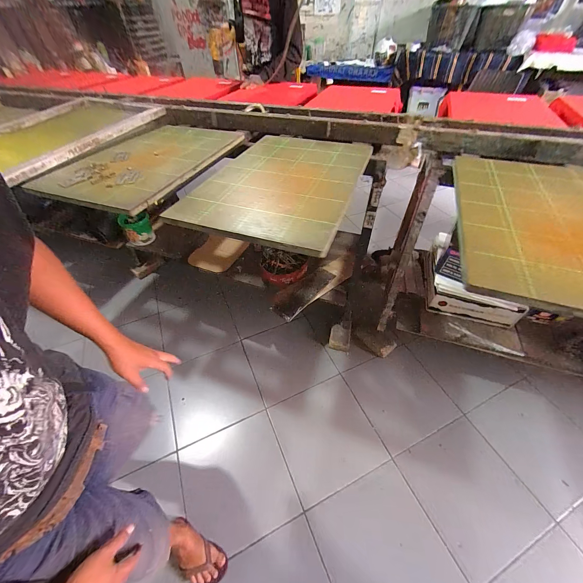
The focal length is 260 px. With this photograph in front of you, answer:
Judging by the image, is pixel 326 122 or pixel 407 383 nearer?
pixel 326 122

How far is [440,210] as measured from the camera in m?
1.91

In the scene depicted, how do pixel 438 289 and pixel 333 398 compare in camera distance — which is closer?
pixel 438 289

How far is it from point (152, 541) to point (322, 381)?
2.886 ft

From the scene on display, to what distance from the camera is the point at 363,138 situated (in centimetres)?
93.3

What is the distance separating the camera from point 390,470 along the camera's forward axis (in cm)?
102.0

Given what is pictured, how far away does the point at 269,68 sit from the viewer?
4.959ft

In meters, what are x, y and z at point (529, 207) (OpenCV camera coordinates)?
(0.557, -0.197, 0.602)

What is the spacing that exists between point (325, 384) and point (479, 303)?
768mm

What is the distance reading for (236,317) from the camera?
4.814ft

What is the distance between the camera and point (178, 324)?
1.50 meters

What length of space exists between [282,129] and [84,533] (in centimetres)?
122.6

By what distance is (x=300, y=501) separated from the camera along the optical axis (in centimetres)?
95.5

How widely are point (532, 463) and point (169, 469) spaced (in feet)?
4.76

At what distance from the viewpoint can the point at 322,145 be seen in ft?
2.86

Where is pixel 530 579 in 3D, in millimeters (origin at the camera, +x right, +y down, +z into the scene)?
(778, 936, 834)

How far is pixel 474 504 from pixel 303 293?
105.3 cm

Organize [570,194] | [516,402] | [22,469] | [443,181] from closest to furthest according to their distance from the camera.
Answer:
[22,469]
[570,194]
[443,181]
[516,402]

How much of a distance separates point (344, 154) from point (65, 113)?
48.10 inches

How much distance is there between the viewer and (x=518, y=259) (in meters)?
0.47

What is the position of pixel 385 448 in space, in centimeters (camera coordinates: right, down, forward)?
(39.1, 65.1, 106.3)

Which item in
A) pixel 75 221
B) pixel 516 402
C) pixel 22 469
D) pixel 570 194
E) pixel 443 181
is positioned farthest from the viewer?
pixel 75 221

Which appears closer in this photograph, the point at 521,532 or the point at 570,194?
the point at 570,194
